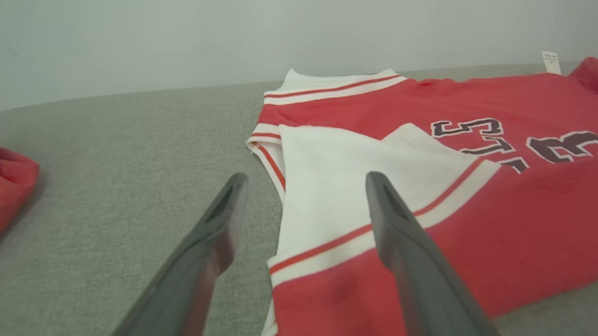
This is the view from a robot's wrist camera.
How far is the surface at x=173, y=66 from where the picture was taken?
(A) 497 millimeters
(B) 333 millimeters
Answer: A
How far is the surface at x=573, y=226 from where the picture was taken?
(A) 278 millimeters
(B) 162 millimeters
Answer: B
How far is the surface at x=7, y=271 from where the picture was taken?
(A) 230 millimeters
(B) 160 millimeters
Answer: B
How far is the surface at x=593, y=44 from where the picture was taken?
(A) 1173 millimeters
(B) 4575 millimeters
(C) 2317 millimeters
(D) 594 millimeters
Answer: D
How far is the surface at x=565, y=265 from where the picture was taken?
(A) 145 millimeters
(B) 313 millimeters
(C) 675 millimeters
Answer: A
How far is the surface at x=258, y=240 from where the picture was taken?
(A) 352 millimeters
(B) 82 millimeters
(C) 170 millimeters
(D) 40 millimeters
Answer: C
